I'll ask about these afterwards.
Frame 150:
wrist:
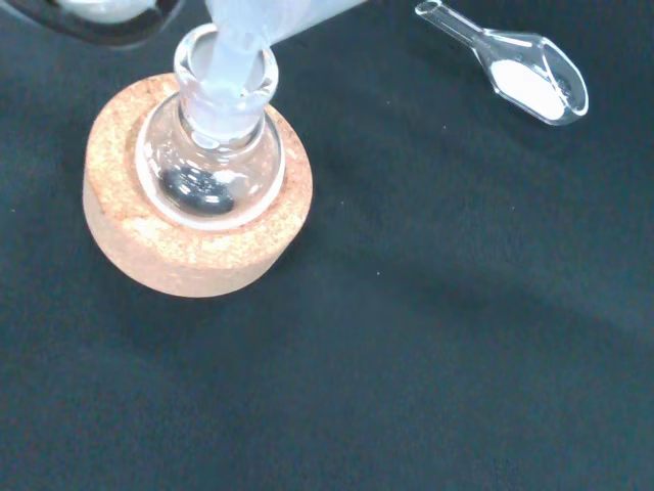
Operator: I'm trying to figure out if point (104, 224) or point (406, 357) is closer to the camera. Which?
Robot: Point (104, 224) is the nearer one.
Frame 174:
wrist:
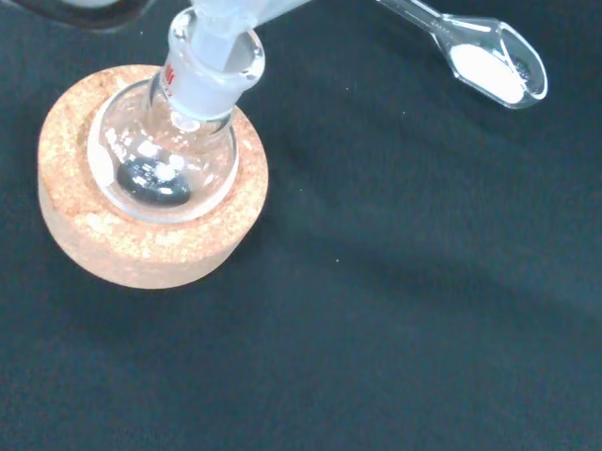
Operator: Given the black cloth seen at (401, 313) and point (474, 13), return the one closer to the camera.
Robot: That's the black cloth seen at (401, 313).
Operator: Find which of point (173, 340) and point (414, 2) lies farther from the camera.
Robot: Point (414, 2) lies farther out.
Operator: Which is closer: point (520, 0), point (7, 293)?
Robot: Point (7, 293), I think.
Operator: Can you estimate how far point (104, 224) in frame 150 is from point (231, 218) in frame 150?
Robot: roughly 4.1 cm
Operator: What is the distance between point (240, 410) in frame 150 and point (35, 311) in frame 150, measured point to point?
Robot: Roughly 7.6 cm in a straight line.
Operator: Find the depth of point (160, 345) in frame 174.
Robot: I'd estimate 21.8 cm.
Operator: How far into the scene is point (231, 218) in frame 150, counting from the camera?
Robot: Roughly 21.0 cm from the viewpoint.
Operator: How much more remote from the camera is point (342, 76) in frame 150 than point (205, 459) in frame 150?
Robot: 9.0 cm behind.
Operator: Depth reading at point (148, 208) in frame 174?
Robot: About 19.9 cm.
